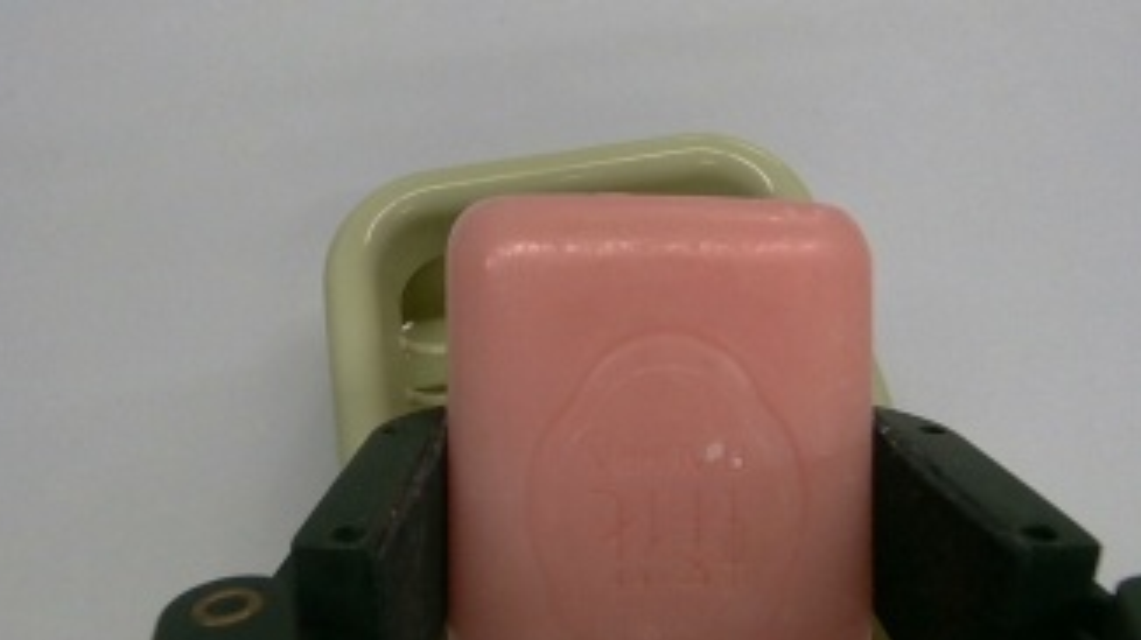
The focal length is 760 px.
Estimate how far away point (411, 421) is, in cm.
9.4
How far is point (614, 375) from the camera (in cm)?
8.0
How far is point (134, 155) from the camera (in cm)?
16.7
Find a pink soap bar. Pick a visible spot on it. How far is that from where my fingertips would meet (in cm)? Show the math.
Where the fingertips would meet: at (643, 463), depth ≈ 11.2 cm
Pink soap bar: at (663, 323), depth ≈ 8.0 cm
Forward = object depth - fingertip depth = 8.0 - 11.2 = -3.2 cm
Right of the fingertips ≈ -0.1 cm
Down from the fingertips ≈ -1.7 cm
Straight-line distance = √(forward² + right² + down²) = √((-3.2)² + (-0.1)² + (-1.7)²) = 3.6 cm
